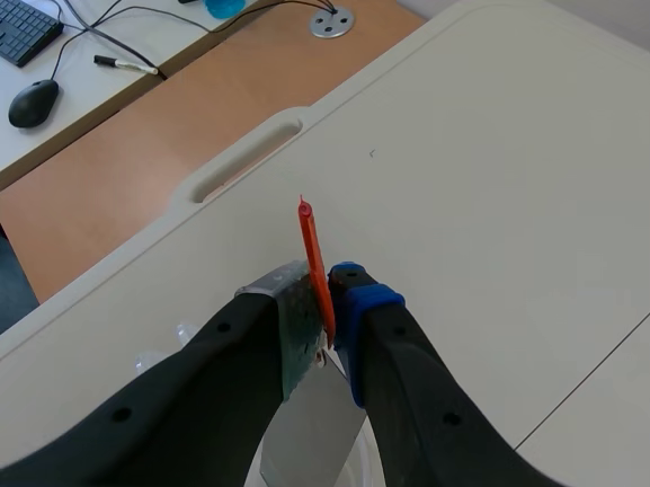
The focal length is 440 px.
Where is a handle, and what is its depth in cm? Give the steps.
Pixel: (284, 126)
Edges: (168, 209), (305, 111)
Span in pixels = √((305 − 168)² + (209 − 111)²) = 168 px
True span ≈ 13.2 cm
Distance = focal length × true span / span in pixels = 440 × 13.2 / 168 = 34.6 cm
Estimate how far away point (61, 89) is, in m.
0.742
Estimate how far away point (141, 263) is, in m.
0.315
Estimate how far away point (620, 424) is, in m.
0.228
